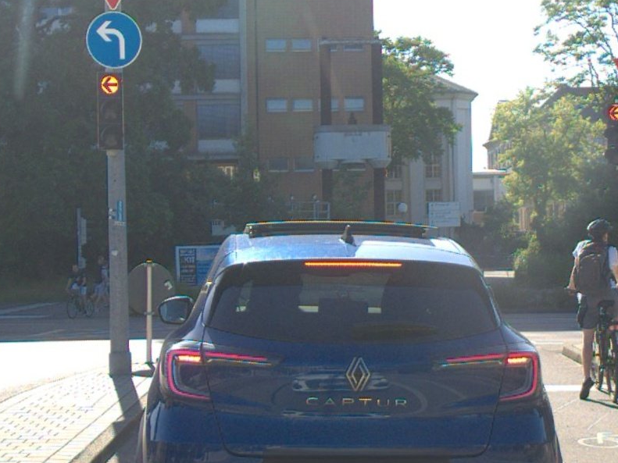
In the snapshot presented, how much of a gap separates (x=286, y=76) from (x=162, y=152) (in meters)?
17.5

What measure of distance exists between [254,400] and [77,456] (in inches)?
153

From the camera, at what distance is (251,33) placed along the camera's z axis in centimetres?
7969

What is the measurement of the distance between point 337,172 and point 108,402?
185 feet

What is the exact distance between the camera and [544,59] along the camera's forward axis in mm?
71523

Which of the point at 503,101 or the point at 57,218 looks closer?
the point at 57,218

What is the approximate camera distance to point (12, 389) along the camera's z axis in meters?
13.7

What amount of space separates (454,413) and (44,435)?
5.26 meters

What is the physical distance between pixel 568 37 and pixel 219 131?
22.6m

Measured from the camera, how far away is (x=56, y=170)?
170ft

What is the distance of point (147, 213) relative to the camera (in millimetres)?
53526

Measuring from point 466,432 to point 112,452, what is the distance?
15.1 ft

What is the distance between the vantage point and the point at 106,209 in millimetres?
52977

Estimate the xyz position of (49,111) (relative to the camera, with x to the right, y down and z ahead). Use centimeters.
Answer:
(-1051, -463, 5140)

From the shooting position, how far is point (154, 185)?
61210 millimetres

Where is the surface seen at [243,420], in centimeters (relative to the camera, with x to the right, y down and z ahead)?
(-25, 70, 490)

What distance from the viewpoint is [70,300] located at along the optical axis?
50053mm

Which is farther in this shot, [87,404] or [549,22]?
[549,22]

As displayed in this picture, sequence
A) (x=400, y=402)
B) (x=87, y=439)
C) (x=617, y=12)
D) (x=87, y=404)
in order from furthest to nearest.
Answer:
(x=617, y=12) → (x=87, y=404) → (x=87, y=439) → (x=400, y=402)

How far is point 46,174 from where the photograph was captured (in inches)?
2014

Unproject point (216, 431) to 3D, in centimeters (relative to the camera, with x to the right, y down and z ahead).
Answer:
(-35, 73, 484)

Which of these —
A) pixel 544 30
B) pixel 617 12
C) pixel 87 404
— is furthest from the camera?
pixel 617 12

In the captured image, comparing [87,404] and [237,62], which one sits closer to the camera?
[87,404]
